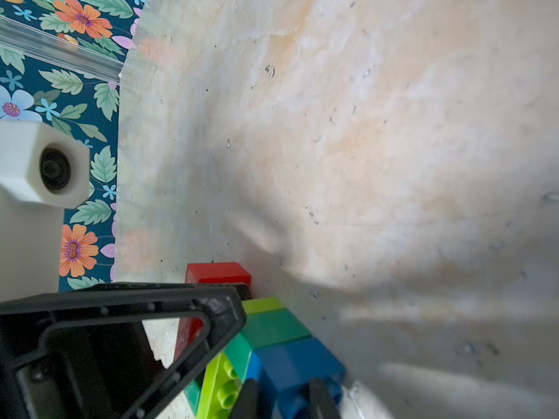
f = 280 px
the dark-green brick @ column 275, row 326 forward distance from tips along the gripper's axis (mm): 26
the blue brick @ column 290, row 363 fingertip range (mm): 10
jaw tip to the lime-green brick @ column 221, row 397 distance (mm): 36
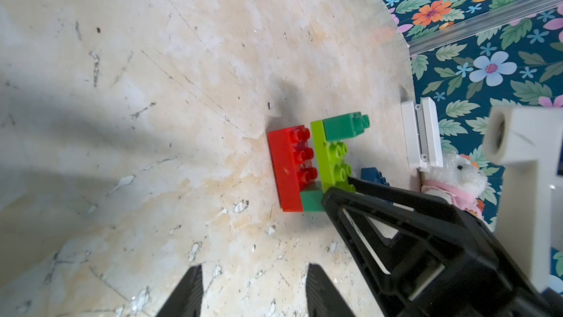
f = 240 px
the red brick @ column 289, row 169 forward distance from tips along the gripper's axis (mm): 103
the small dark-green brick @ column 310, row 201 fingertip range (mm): 101
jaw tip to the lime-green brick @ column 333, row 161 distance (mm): 101
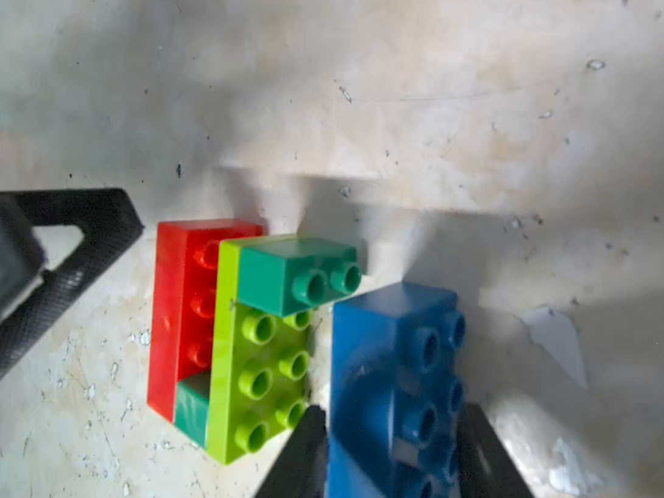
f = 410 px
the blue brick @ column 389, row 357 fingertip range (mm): 22
